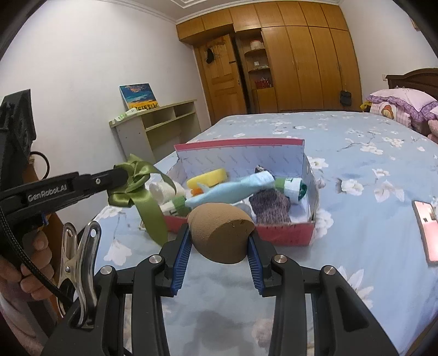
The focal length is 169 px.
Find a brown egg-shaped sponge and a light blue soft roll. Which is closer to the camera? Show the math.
Brown egg-shaped sponge: at (221, 233), depth: about 9.9 cm
Light blue soft roll: at (227, 190), depth: about 21.6 cm
Comparison: 9.9 < 21.6
Closer: brown egg-shaped sponge
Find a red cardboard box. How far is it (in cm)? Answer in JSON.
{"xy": [284, 233], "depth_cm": 19.5}
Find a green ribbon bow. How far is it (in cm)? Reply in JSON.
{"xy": [137, 180], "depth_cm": 17.3}
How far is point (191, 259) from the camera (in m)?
0.227
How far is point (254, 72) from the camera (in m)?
2.640
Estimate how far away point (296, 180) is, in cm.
25.2
